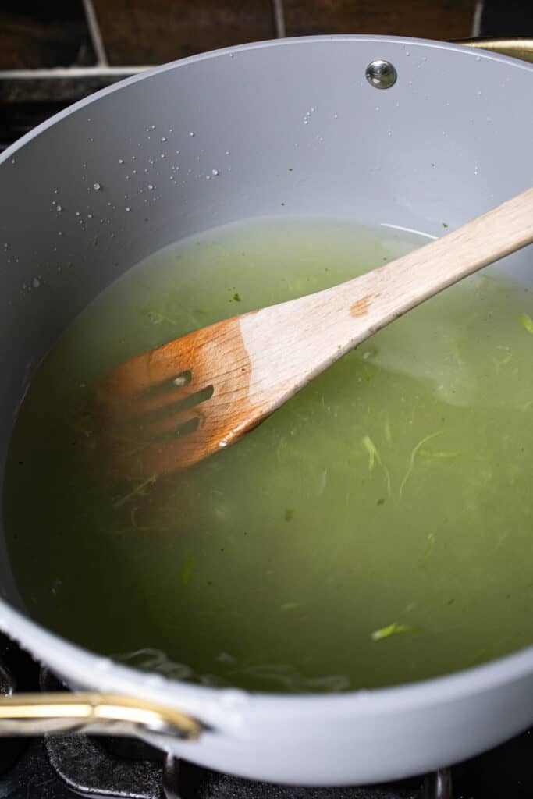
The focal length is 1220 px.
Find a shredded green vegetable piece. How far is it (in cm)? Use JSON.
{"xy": [413, 459], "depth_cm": 44.7}
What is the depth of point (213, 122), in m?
0.49
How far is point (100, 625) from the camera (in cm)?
41.5
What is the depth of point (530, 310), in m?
0.49
